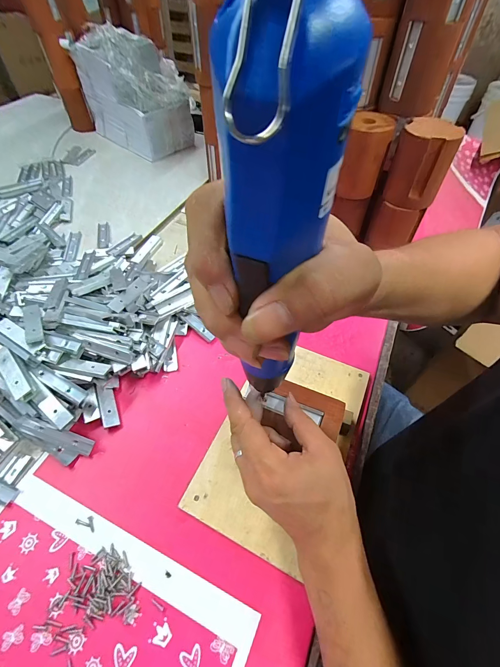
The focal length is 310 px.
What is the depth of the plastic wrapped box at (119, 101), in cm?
78.3
